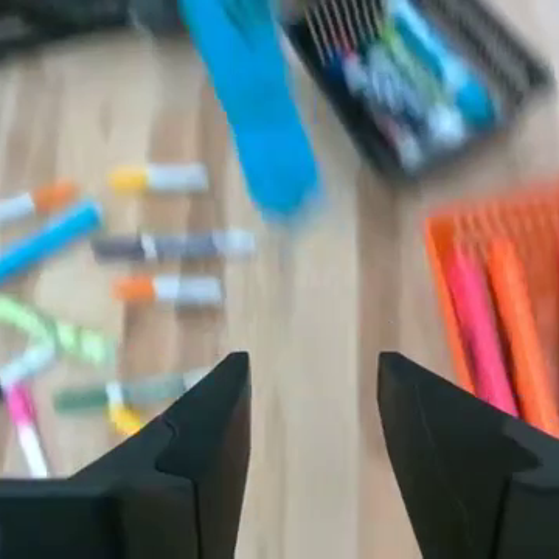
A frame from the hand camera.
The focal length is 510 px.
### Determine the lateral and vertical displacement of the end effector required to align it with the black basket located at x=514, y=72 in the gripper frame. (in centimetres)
13.9 centimetres to the right; 6.8 centimetres up

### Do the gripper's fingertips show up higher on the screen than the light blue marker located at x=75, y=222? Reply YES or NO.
NO

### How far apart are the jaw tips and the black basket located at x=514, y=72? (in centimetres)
approx. 27.8 centimetres

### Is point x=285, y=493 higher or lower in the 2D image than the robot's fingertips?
lower

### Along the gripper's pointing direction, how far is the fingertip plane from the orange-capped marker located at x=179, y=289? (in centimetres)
approx. 24.3 centimetres

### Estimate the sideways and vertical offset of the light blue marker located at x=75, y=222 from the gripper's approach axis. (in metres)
0.165 metres to the left; 0.043 metres down

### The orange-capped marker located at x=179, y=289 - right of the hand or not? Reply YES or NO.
NO

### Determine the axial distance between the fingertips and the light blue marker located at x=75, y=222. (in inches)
approx. 11.8 inches

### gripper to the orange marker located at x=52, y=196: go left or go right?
left

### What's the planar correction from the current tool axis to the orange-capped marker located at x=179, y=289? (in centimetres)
7.3 centimetres to the left; 7.8 centimetres down

